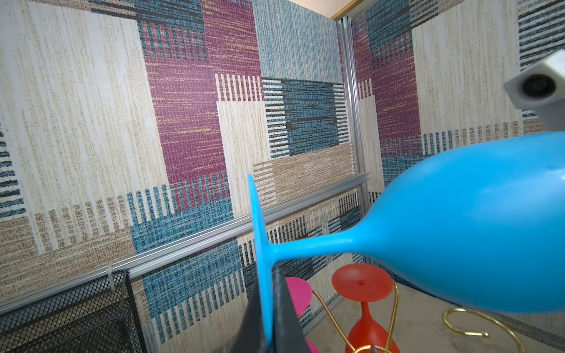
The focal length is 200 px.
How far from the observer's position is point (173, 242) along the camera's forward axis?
405mm

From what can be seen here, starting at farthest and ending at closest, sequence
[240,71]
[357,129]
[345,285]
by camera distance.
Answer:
[357,129], [240,71], [345,285]

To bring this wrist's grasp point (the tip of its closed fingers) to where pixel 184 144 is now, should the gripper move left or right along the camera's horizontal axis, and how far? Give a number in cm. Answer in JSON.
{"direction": "left", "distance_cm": 19.0}

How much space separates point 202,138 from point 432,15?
27.85 inches

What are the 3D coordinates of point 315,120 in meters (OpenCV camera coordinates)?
(0.151, -0.163, 0.679)

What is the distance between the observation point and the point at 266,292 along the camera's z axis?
6.4 centimetres

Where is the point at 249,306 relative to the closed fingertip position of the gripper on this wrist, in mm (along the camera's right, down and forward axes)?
(-7, -5, -23)

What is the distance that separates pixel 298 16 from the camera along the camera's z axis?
0.628 meters

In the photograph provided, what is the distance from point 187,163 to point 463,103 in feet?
2.417

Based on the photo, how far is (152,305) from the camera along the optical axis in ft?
1.355

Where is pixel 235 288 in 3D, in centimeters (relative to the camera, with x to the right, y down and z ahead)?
(-9.3, 28.9, 52.0)

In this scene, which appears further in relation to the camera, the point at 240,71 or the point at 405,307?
the point at 405,307

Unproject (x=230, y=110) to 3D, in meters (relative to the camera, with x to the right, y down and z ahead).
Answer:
(-0.101, -0.140, 0.495)

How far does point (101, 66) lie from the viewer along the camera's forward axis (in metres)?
0.351

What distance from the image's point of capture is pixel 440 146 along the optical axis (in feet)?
1.972

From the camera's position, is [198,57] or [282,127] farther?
[282,127]

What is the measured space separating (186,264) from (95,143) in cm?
29.0

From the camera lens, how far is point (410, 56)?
2.017ft

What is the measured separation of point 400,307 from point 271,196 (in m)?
0.533

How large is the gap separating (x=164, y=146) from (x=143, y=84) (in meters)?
0.117

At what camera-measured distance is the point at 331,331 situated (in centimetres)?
59.0

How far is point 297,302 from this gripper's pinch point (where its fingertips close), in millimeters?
194

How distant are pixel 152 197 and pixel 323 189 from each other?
46.3 centimetres

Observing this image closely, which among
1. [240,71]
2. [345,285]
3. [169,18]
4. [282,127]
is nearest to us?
[345,285]

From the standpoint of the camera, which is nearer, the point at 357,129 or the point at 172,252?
the point at 172,252

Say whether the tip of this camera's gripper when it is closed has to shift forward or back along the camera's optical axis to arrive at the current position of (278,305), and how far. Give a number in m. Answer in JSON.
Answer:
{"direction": "back", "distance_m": 0.024}

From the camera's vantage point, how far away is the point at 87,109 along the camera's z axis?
34.3 cm
